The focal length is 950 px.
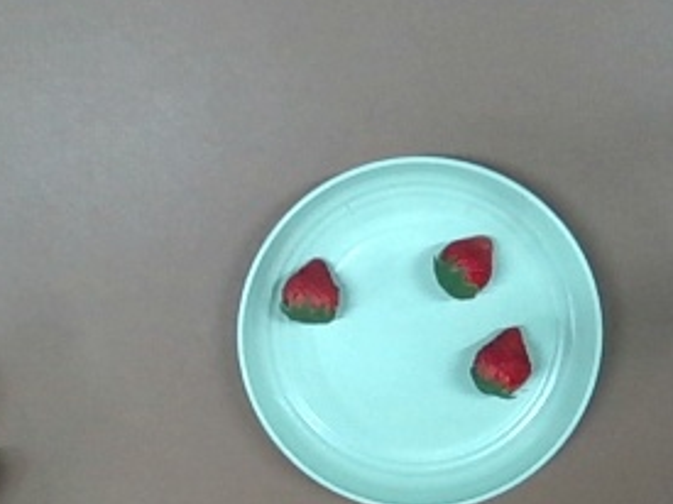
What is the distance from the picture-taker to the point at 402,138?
20.97 inches

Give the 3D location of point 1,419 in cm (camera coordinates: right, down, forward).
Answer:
(-20.5, 10.2, 56.9)

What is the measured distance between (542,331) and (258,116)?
0.20 m

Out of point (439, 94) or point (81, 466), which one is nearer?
point (439, 94)

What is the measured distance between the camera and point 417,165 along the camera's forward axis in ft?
1.67

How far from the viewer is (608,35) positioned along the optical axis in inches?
20.41

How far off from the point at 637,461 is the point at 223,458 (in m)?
0.24

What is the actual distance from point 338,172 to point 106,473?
23.0 cm

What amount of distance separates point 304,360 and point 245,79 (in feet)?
0.52

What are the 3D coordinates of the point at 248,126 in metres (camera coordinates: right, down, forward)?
(-0.049, -0.068, 0.537)

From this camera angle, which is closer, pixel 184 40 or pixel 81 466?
pixel 184 40

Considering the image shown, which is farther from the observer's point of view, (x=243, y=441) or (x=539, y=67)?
(x=243, y=441)

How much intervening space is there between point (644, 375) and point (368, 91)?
0.732 ft

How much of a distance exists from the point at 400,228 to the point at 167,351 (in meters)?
0.15

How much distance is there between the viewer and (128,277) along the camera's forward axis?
0.55 meters

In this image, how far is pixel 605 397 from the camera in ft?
1.77

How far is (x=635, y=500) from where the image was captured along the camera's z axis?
54.6 centimetres

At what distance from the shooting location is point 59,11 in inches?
21.12

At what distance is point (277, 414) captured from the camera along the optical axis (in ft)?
1.76

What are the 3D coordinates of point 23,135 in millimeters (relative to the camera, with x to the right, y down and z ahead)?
(-178, -65, 546)

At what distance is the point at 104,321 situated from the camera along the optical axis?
557 millimetres
